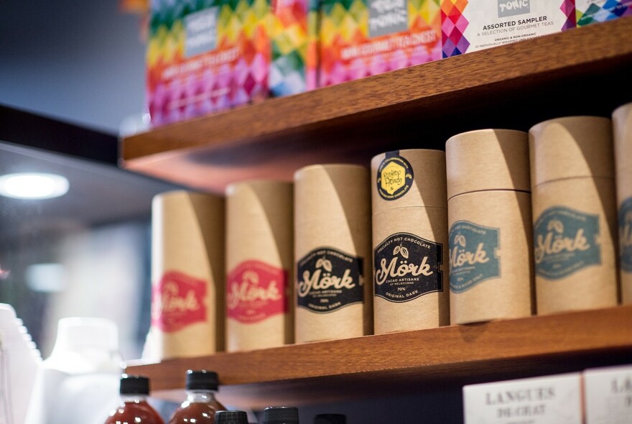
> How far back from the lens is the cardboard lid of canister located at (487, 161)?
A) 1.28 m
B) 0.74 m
A
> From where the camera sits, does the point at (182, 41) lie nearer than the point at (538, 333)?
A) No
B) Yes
A
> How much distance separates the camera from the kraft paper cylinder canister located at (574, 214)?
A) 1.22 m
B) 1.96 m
A
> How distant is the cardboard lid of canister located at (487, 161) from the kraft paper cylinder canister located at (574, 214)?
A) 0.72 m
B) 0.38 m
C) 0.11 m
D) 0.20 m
C
